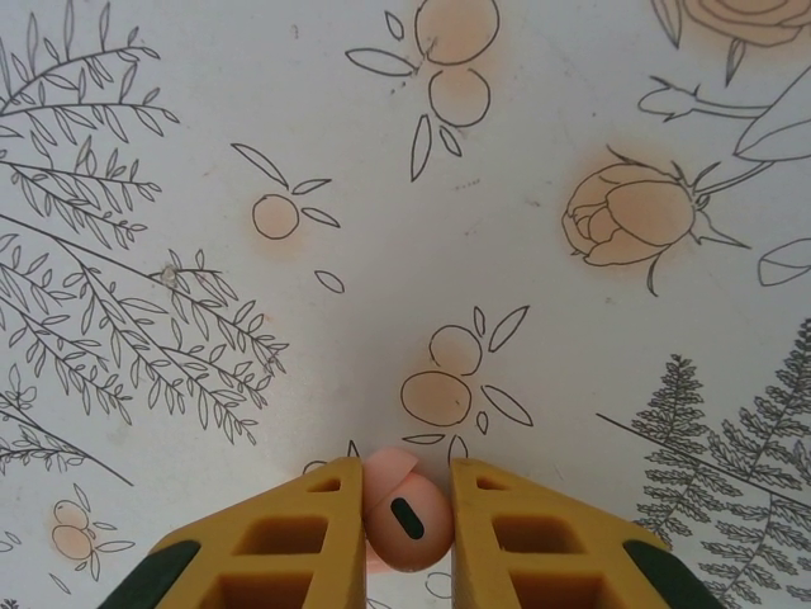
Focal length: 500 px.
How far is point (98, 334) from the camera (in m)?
0.10
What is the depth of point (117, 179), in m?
0.09
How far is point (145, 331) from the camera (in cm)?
9.8
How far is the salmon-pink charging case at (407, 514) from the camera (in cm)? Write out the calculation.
Physical span ≈ 2.0 cm
Endpoints: (402, 451), (412, 571)
Span in the image = √((412 − 402)² + (571 − 451)²) = 120 px
Distance from the camera = focal length × physical span ÷ span in the image = 500 × 2.0 ÷ 120 = 8.3 cm
